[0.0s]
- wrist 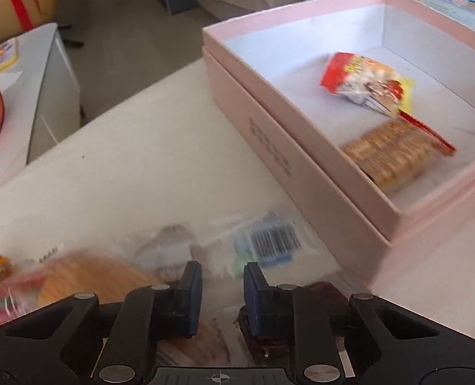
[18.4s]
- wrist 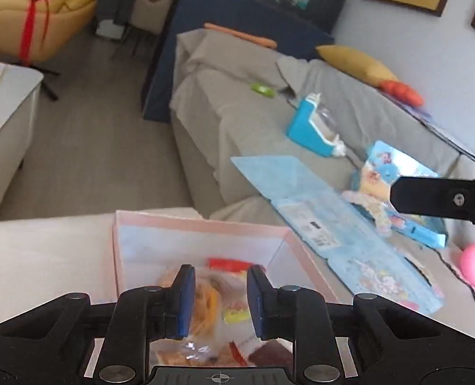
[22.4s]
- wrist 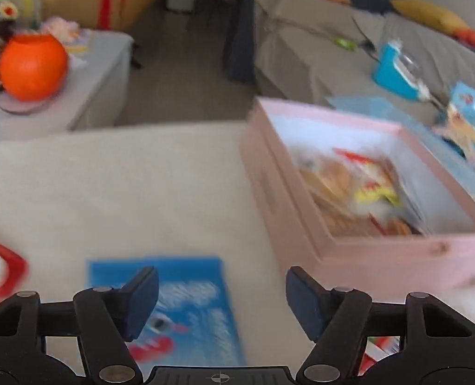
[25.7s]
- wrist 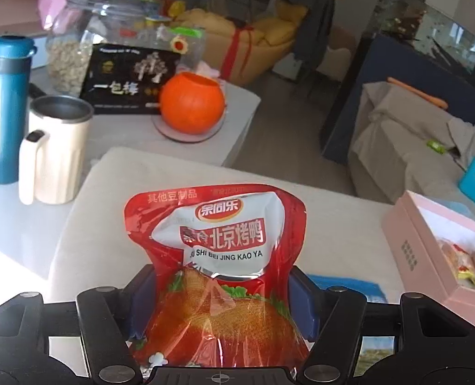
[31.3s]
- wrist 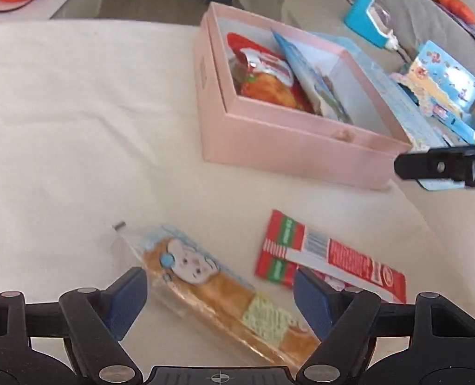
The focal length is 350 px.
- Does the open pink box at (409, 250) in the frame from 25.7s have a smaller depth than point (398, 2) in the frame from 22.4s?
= yep
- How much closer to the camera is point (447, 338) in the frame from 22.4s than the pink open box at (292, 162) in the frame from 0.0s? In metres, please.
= 0.12
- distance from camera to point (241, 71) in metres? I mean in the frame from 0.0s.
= 0.20
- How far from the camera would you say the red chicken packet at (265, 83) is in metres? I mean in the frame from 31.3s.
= 0.31
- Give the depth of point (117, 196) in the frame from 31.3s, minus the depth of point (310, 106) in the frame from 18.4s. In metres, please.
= -0.87
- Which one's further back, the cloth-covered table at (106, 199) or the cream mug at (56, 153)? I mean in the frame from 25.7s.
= cream mug
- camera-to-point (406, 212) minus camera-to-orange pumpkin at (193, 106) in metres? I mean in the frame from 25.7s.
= -0.32
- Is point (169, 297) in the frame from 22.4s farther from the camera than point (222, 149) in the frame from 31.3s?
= nope
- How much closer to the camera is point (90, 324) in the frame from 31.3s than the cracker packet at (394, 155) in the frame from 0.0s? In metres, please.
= 0.12
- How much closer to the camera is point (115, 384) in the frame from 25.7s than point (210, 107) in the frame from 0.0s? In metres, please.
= 0.22
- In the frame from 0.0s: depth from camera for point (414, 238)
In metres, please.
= 0.14
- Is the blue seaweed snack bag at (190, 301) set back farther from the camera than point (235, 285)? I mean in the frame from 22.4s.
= nope
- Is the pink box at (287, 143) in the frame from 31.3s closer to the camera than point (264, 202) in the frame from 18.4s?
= yep
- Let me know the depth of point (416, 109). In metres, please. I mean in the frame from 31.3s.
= 0.80
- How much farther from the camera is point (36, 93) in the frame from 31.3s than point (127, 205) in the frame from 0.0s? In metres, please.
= 0.04
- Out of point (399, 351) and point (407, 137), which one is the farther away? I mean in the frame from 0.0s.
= point (407, 137)
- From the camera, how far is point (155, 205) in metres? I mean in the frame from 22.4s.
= 0.29
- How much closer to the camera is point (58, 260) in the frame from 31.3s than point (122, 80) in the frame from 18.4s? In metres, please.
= 2.37
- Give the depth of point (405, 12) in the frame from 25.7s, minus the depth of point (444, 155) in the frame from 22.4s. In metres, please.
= 1.09
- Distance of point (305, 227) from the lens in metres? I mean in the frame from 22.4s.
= 0.23
